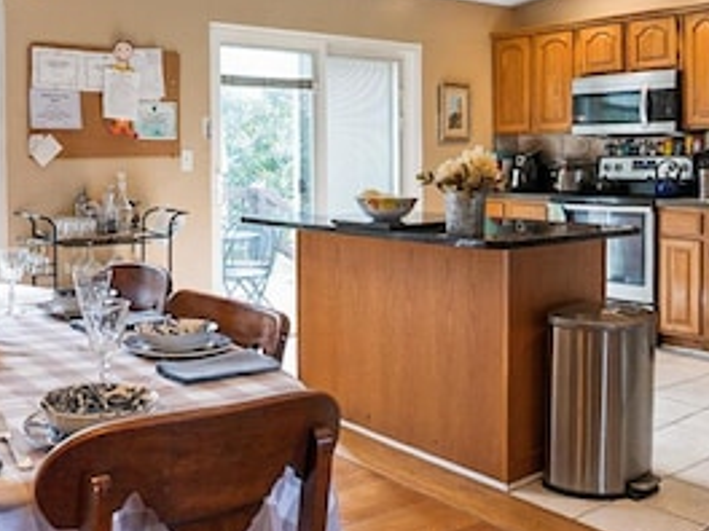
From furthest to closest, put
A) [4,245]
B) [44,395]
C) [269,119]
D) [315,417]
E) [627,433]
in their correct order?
[269,119], [4,245], [627,433], [44,395], [315,417]

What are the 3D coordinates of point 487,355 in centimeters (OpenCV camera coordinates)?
(47, 31, 324)

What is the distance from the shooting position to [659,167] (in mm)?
5727

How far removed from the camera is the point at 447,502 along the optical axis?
3.13 meters

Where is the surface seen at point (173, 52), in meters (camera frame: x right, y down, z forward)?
(-1.03, -1.22, 4.61)

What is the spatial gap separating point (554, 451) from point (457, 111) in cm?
356

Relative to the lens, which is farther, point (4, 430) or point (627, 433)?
point (627, 433)

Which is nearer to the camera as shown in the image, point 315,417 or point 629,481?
point 315,417

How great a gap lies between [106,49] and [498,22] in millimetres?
3402

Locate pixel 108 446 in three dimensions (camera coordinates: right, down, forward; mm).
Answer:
(-299, 216, 1023)

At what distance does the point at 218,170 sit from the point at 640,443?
275 centimetres

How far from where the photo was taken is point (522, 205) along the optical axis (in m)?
6.13

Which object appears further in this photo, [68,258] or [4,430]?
[68,258]

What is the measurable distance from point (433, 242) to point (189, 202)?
2100 millimetres

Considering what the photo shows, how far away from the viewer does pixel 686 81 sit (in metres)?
5.58

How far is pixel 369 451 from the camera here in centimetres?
356

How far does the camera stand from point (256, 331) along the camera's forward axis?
2046 mm

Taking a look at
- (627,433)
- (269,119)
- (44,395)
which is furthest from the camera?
(269,119)

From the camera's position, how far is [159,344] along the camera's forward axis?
6.16ft

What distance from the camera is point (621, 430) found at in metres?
3.17

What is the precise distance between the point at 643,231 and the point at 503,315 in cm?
263

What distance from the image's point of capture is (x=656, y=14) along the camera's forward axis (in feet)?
18.4

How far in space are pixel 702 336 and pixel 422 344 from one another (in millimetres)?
2559
